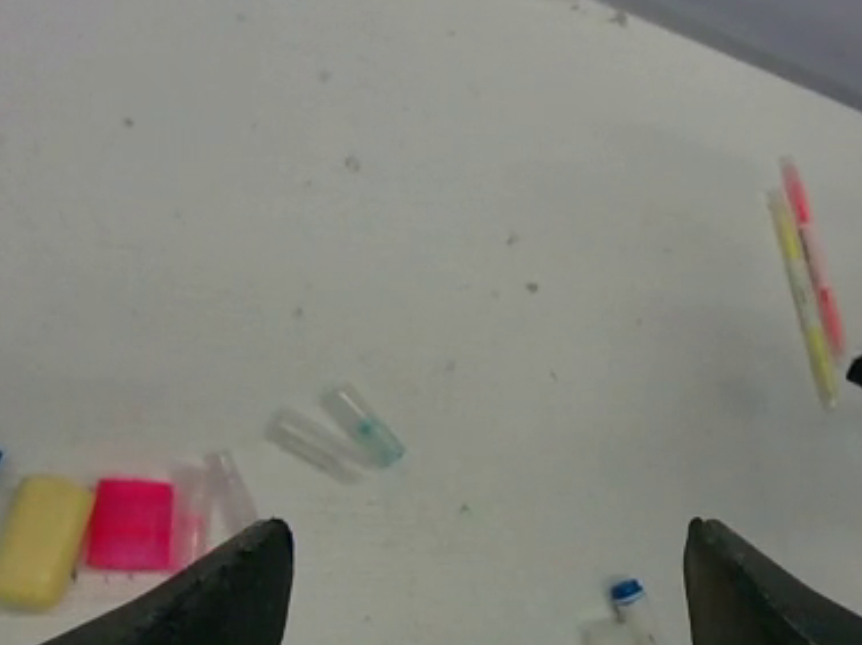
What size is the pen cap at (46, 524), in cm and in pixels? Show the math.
Real size ≈ 4.3 cm
Edges: (15, 607), (64, 478)
Size in pixels = √((64 - 15)² + (607 - 478)²) = 138 px
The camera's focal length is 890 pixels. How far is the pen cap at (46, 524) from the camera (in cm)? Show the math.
Distance = focal length · real size / size in pixels = 890 · 4.3 / 138 = 27.7 cm
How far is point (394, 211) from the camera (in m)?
0.423
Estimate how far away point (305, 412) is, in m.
0.369
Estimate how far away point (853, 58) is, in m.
0.698
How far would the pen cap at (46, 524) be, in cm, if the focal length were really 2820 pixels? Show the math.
Distance = focal length · real size / size in pixels = 2820 · 4.3 / 138 = 87.9 cm
